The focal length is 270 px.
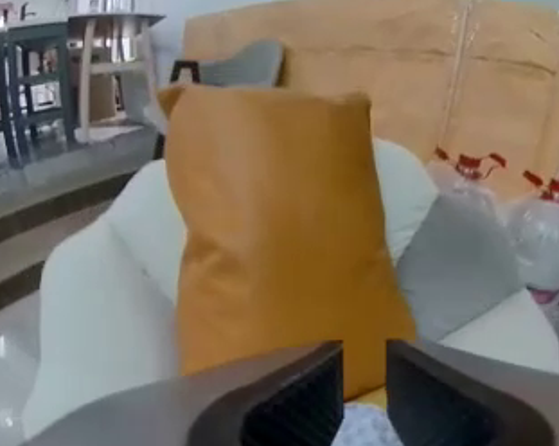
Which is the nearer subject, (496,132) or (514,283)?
(514,283)

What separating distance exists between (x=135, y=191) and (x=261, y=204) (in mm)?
274

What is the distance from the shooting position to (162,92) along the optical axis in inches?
16.28

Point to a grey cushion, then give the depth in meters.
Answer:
(455, 259), 0.446 meters

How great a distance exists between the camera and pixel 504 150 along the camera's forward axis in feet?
2.105

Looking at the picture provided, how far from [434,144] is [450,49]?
0.327 m

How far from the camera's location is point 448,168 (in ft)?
1.985

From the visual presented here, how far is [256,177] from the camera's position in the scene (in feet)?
1.130

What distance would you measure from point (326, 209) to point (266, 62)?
993mm

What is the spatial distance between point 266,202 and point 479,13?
34.53 inches

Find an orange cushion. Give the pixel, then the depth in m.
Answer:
(279, 229), 0.333 m

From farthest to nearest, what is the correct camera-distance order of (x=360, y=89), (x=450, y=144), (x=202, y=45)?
(x=202, y=45)
(x=360, y=89)
(x=450, y=144)

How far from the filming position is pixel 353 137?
385 millimetres

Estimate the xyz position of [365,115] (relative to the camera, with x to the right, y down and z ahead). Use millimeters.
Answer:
(141, -185, 425)

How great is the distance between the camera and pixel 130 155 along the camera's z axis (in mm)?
1499

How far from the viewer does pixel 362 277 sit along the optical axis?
0.349 meters

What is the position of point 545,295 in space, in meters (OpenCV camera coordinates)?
(0.688, 0.216, 0.489)

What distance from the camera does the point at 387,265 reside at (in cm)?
37.8

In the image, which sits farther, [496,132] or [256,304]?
[496,132]
